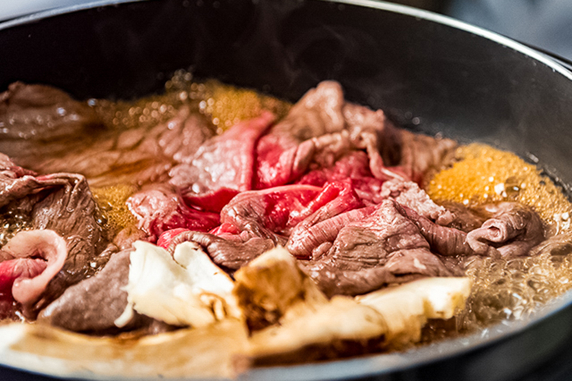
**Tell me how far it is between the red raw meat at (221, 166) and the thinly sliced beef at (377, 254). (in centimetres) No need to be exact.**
12 centimetres.

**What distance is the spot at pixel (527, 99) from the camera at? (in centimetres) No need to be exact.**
35 centimetres.

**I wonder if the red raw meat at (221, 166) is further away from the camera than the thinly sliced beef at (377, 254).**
Yes.

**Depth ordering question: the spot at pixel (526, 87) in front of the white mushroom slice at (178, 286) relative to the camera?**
No.

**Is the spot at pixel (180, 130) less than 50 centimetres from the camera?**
Yes.

